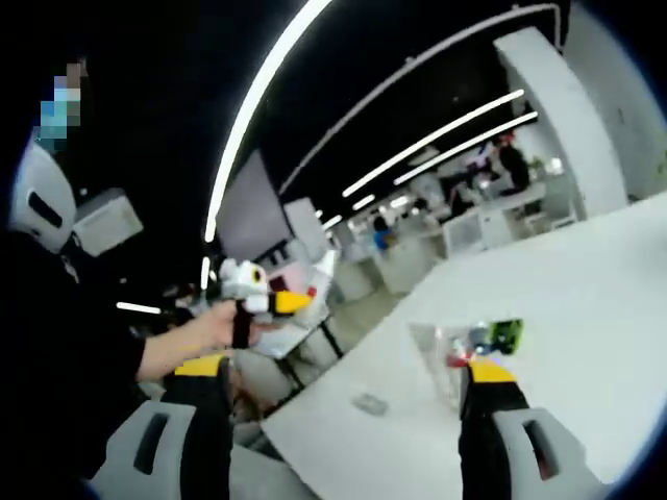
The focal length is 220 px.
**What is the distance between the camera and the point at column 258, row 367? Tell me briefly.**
About 62.3in.

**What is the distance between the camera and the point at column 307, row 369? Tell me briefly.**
About 81.0in.

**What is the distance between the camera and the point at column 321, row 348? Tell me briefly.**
About 84.0in.

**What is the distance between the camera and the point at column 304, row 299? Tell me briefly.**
About 11.2in.

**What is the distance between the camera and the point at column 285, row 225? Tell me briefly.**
About 26.3in.

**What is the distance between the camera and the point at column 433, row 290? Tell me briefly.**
About 35.9in.

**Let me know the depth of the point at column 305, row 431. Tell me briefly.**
15.8in or so.

